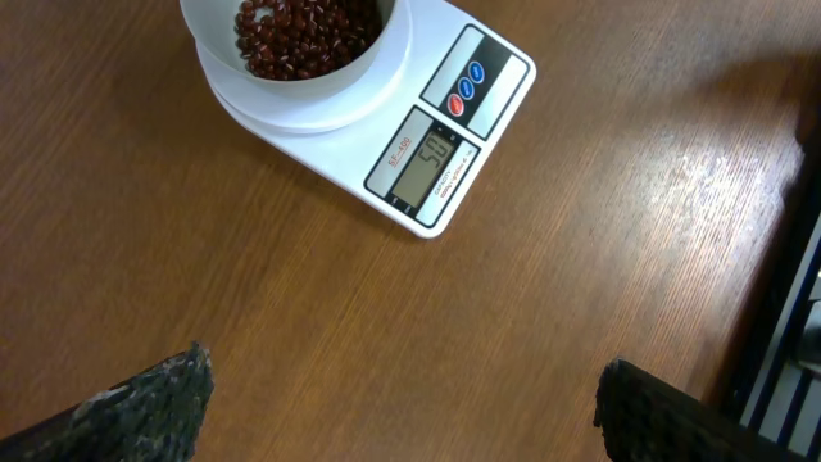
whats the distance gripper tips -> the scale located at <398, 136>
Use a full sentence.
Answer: Measured at the fingertips, my distance to the scale located at <398, 136> is 0.212m.
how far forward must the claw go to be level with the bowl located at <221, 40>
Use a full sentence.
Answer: The approach-axis offset between the TCP and the bowl located at <221, 40> is 0.206m.
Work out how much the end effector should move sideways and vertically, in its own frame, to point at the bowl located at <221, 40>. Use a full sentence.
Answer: The sideways and vertical offset from the gripper's axis to the bowl located at <221, 40> is 0.115m left and 0.066m up.
